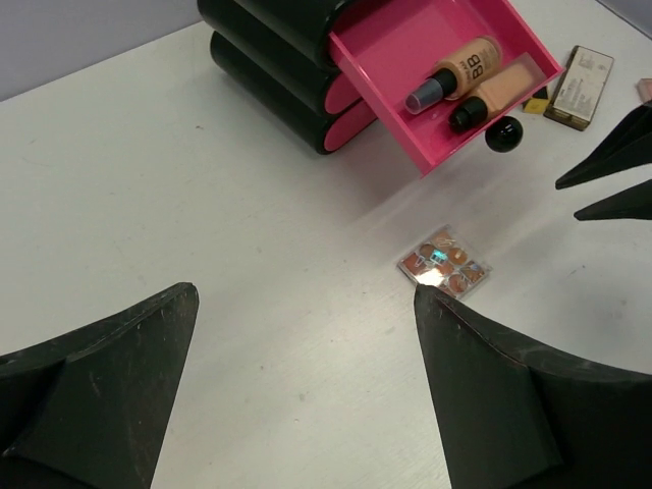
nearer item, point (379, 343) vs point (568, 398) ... Point (568, 398)
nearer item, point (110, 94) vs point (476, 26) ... Point (476, 26)
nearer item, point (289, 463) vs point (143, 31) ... Point (289, 463)
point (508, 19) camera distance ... 36.4 cm
